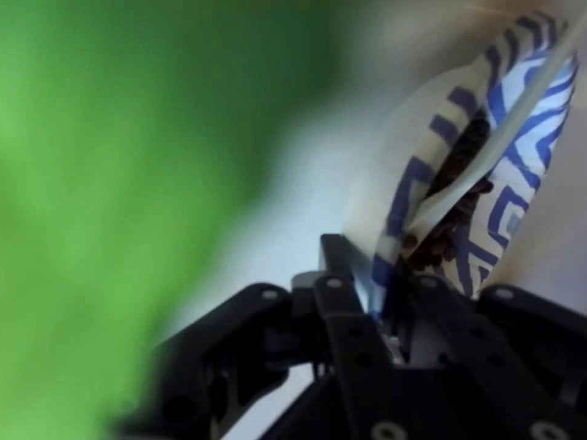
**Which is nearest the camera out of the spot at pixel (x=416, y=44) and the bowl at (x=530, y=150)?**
The spot at pixel (x=416, y=44)

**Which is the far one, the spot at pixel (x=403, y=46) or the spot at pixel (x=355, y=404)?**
The spot at pixel (x=403, y=46)

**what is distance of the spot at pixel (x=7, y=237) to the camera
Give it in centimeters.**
14 cm

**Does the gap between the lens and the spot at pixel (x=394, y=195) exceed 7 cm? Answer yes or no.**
Yes

